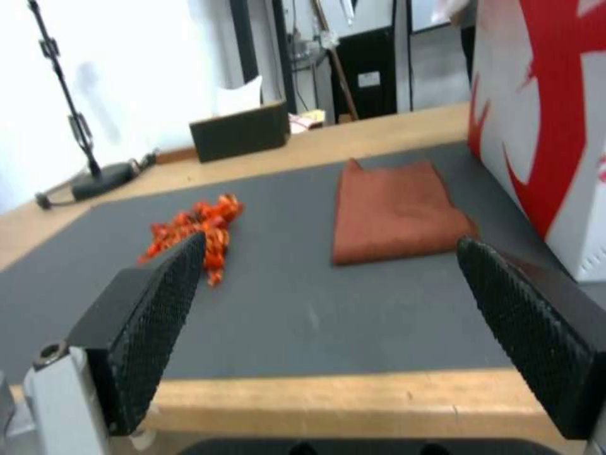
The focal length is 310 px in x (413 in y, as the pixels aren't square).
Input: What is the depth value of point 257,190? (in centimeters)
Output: 56.4cm.
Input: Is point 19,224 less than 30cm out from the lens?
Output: Nope.
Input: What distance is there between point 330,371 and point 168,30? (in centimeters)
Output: 83.0cm.
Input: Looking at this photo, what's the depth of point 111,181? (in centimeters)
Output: 76.3cm.
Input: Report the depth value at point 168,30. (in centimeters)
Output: 80.4cm.
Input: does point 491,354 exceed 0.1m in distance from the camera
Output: Yep.
